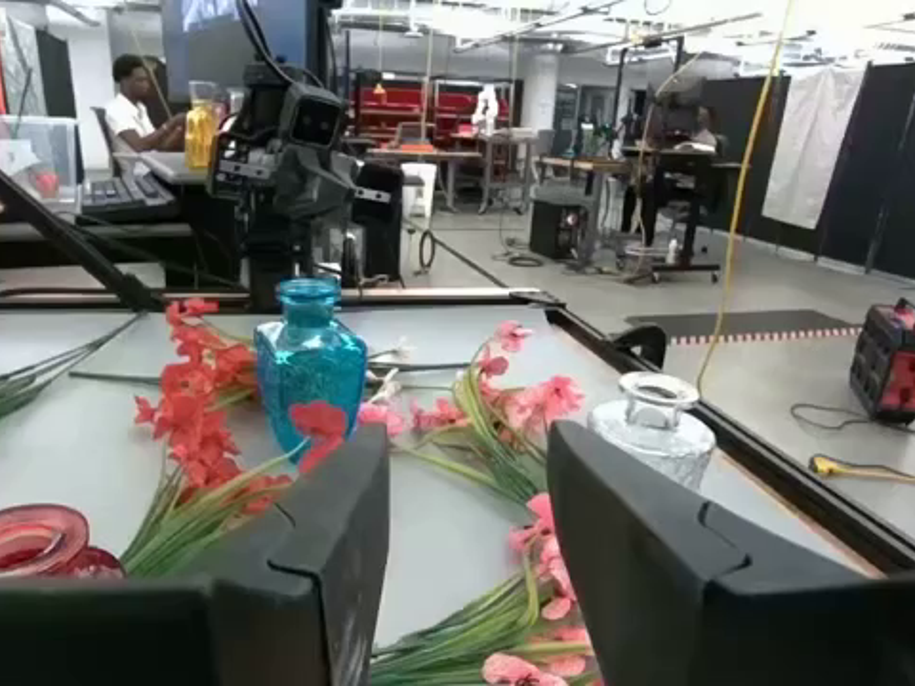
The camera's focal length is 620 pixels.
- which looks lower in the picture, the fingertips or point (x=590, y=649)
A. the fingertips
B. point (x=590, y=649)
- B
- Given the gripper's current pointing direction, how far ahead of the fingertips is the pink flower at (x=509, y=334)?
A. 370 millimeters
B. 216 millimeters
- A
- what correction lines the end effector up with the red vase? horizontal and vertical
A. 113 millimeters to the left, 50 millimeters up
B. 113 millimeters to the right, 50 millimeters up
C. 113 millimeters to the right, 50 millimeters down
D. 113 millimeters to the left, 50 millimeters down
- D
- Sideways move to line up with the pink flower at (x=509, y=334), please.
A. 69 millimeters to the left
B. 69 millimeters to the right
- B
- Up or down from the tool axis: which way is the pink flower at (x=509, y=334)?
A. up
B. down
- B
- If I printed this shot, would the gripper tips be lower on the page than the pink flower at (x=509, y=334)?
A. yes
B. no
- A
